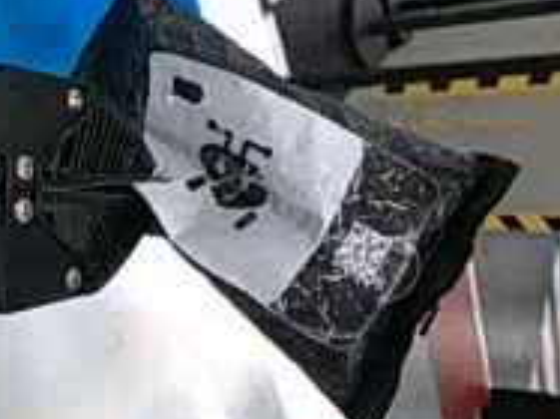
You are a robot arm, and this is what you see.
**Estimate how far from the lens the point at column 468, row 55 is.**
Close to 247 cm.

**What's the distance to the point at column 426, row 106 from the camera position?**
Maybe 250 cm.

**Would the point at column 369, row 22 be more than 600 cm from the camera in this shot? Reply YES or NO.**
NO

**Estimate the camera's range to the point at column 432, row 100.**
That's 248 cm.

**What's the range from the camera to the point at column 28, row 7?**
Somewhere near 36 cm.

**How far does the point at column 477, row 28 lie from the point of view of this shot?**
Depth: 268 cm.

